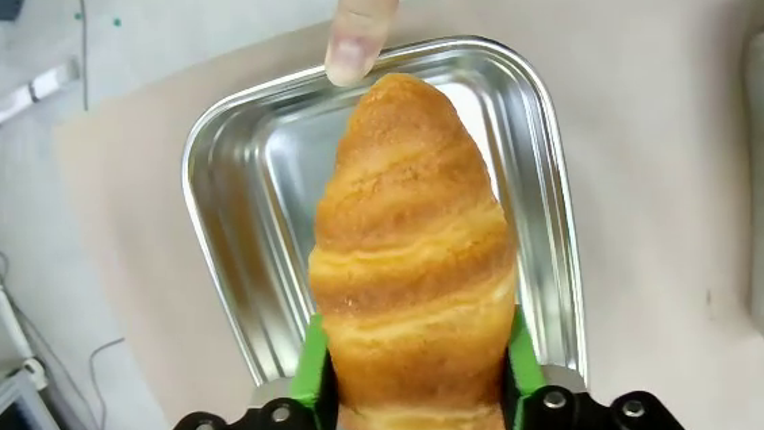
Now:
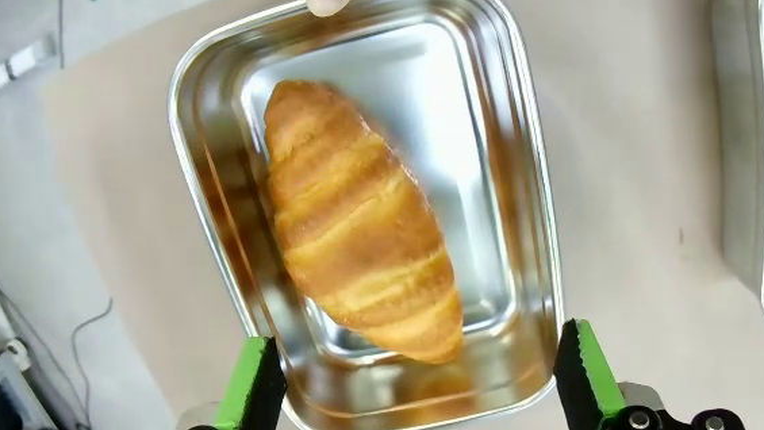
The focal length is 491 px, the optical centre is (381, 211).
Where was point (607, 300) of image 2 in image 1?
[631, 360]
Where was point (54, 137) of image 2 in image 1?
[71, 184]
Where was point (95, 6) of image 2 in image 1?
[118, 31]
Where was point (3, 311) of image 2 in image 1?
[21, 330]
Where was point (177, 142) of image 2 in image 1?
[194, 208]
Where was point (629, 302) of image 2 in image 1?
[653, 361]
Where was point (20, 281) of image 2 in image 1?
[40, 302]
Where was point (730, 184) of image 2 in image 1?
[759, 243]
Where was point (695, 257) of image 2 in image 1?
[721, 315]
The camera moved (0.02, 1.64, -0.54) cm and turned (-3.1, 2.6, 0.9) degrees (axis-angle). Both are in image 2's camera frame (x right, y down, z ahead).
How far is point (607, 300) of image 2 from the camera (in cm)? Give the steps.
Match in image 1: (631, 360)
Lens distortion: too large to triangulate
Estimated depth: about 24.9 cm
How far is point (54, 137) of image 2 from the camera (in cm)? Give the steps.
Match in image 1: (71, 184)
Lens distortion: too large to triangulate
Estimated depth: about 22.3 cm
